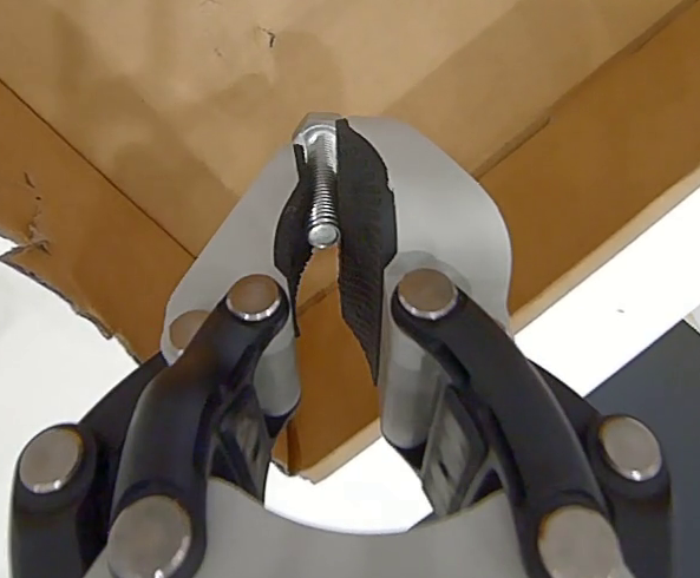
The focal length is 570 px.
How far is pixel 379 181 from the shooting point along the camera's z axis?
0.107 metres

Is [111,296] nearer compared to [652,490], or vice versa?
[652,490]

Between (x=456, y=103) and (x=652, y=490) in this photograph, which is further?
(x=456, y=103)

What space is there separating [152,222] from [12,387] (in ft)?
0.285

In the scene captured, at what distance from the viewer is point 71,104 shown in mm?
166

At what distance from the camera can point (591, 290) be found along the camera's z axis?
0.832 ft

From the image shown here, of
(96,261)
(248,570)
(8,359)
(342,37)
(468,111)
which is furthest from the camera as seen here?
(8,359)

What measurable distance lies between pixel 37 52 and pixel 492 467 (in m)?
0.163

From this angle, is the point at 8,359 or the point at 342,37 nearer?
the point at 342,37

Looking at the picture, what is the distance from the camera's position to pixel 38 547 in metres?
0.070

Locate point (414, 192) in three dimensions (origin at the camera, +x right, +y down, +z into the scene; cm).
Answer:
(1.1, -1.7, 10.1)

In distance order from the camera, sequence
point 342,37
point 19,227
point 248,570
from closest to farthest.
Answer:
point 248,570 → point 19,227 → point 342,37

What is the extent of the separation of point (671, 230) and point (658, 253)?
0.012 m

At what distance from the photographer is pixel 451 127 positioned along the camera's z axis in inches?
7.67

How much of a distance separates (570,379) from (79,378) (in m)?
0.213

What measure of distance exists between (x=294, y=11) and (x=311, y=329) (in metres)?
0.109

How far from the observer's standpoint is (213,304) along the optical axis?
9.4 centimetres

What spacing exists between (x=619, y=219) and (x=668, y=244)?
11.7 centimetres

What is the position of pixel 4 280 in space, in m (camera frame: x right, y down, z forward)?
(-0.118, -0.003, 0.198)

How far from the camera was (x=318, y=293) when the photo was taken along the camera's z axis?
0.214 metres

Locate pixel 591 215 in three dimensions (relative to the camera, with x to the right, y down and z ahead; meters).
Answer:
(0.068, -0.020, 0.160)

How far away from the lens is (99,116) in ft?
0.558

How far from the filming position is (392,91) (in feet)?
0.606
